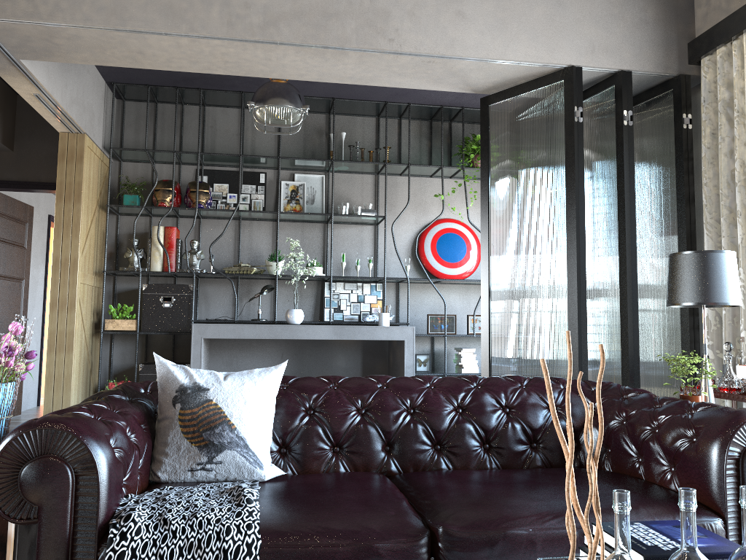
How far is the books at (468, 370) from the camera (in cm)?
695.0
